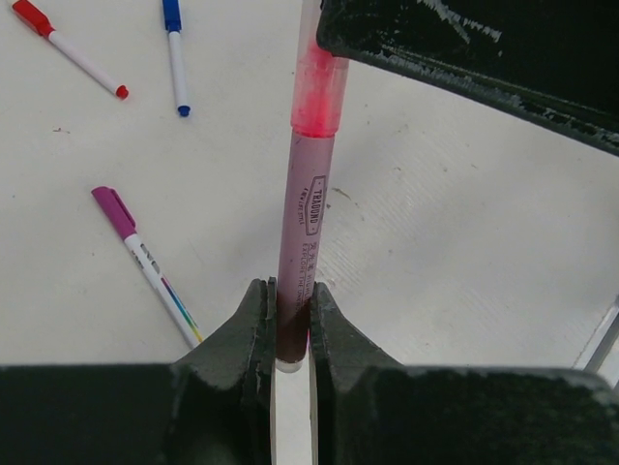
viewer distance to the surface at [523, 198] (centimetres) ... 37
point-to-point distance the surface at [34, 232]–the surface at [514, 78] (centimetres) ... 30
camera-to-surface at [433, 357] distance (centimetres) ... 32
